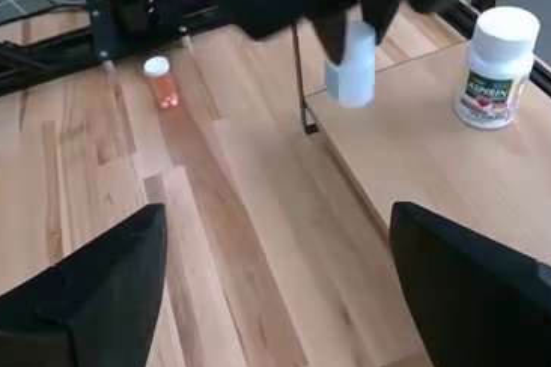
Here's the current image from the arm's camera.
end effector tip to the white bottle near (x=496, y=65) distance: 32.6 centimetres
